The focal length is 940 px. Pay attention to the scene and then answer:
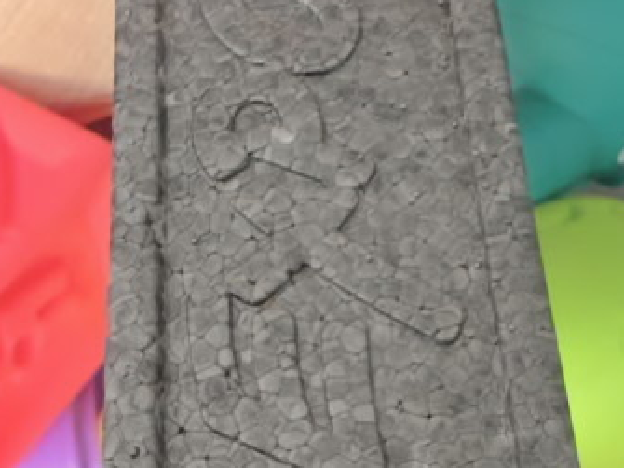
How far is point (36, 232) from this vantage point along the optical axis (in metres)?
0.16

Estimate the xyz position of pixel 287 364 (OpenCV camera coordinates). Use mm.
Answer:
(-3, 16, 112)

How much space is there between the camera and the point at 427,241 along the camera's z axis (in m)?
0.12

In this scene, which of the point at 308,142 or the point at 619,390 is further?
the point at 619,390

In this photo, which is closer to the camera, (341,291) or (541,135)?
(341,291)

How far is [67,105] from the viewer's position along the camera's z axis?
18.2 cm

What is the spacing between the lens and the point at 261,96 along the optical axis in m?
0.13

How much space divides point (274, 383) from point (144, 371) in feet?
0.05

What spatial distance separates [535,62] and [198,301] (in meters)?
0.09

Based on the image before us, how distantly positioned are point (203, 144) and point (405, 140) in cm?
2.7

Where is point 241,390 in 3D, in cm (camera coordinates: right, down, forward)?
(-0.8, 1.8, 11.2)

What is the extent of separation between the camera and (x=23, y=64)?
0.18 metres

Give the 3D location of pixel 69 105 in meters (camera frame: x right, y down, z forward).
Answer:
(-0.045, -0.024, 0.182)

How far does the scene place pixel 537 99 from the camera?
0.588 ft

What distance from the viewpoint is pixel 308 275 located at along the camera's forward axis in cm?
11.7

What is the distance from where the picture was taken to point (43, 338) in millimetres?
178

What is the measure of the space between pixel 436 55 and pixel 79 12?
7.8 cm

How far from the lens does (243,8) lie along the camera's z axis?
5.36 inches

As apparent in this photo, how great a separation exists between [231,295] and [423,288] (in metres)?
0.02
